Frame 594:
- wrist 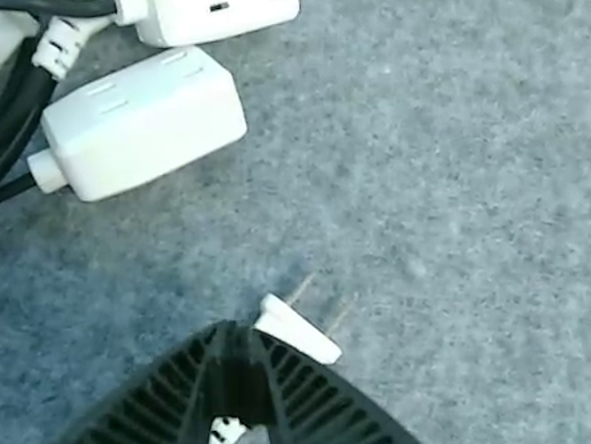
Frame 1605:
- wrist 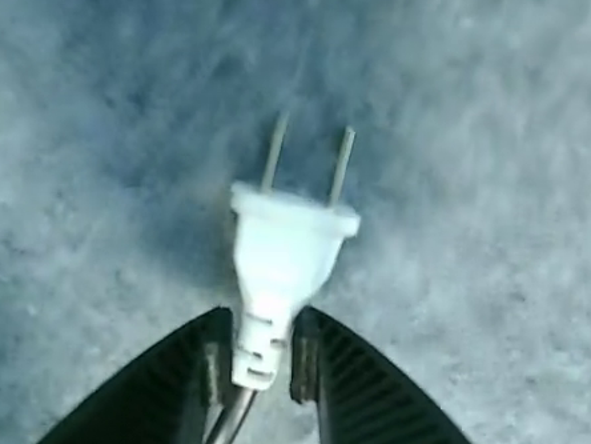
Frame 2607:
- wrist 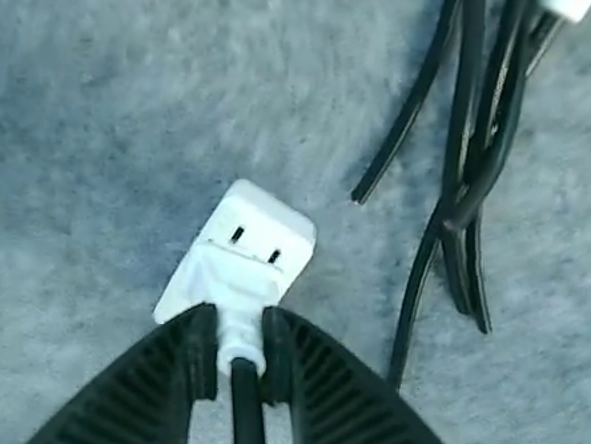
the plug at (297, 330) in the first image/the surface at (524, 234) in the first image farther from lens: surface at (524, 234) in the first image
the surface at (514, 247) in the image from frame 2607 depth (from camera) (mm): 178
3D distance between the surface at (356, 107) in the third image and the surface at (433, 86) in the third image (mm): 21
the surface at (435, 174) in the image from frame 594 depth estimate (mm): 190
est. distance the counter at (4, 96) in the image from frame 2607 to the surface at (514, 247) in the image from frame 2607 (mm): 157
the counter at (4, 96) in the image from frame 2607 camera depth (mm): 178
